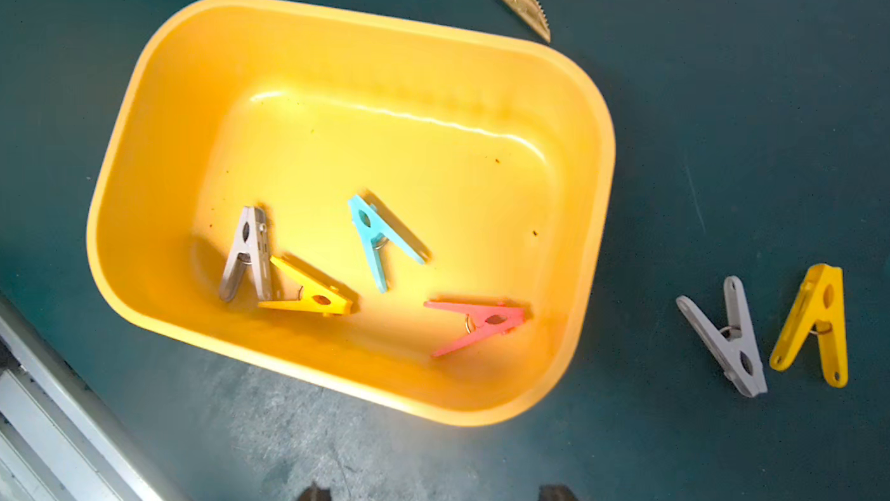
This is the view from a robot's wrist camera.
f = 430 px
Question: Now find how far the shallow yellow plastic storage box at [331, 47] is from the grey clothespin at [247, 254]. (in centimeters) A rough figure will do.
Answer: 12

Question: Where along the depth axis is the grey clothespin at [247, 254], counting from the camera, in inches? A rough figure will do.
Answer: 10

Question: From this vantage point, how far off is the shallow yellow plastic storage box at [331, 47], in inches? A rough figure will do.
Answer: 10

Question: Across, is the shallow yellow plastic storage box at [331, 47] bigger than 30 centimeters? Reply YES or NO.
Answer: NO

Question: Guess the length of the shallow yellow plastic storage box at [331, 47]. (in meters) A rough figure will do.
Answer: 0.25

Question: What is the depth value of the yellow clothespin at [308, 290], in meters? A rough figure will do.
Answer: 0.26

